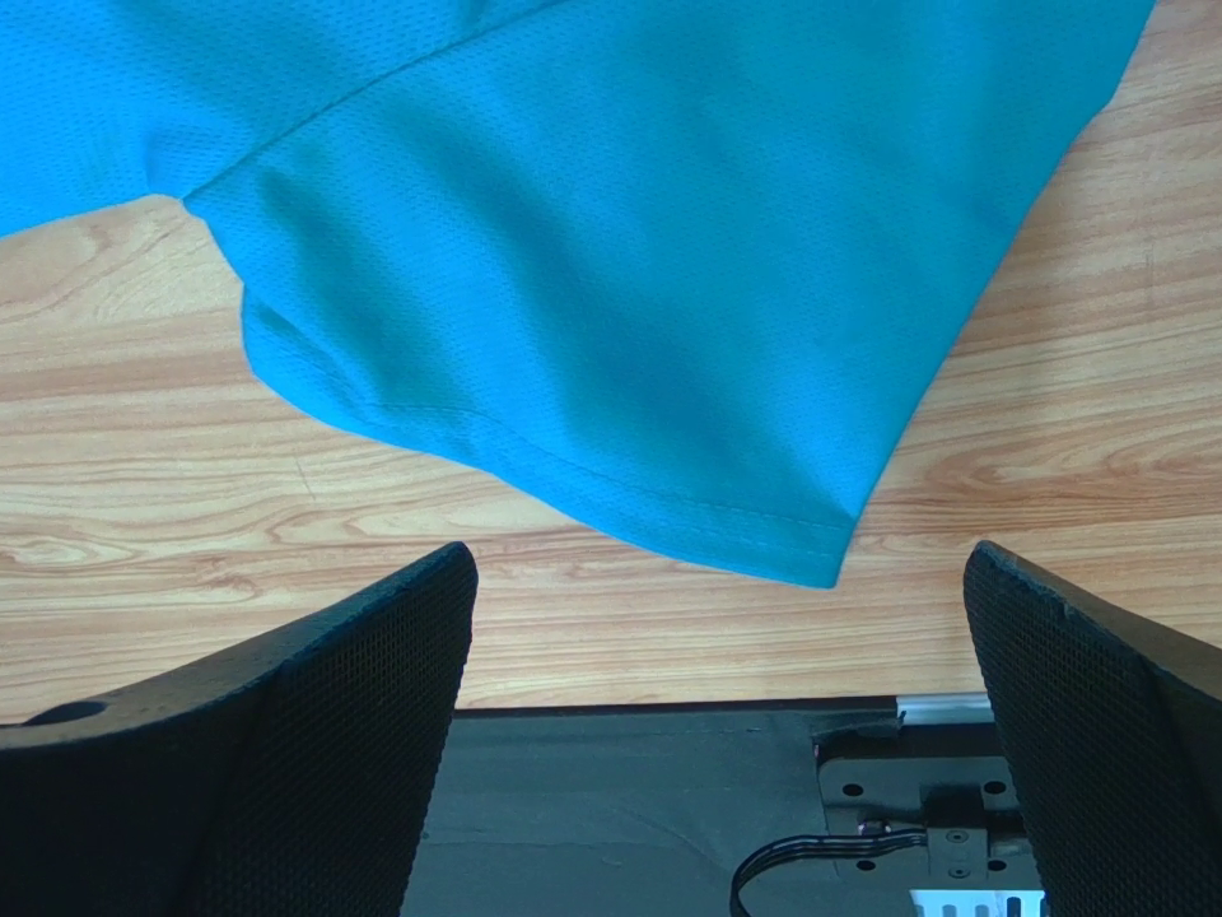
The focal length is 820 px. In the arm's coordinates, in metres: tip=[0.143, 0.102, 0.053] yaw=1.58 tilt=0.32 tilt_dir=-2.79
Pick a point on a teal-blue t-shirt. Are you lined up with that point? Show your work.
Teal-blue t-shirt: at (611, 224)
Where the gripper would land: (747, 429)
Error right in the image ≈ -0.028 m
Error up in the image ≈ 0.045 m
Image right, in the arm's axes = (cos(yaw), sin(yaw)) = (cos(1.58), sin(1.58)) = (-0.009, 1.000)
Image up, in the arm's axes = (-sin(yaw), cos(yaw)) = (-1.000, -0.009)
Move = error right × image right + error up × image up = -0.028 × (-0.009, 1.000) + 0.045 × (-1.000, -0.009) = (-0.045, -0.028) m
Goal = tip + move = (0.143, 0.102) + (-0.045, -0.028) = (0.098, 0.074) m
Length of the move = √((-0.045)² + (-0.028)²) = 0.053 m
Lined up (within 0.02 m)? 0.053 ≥ 0.02, so no
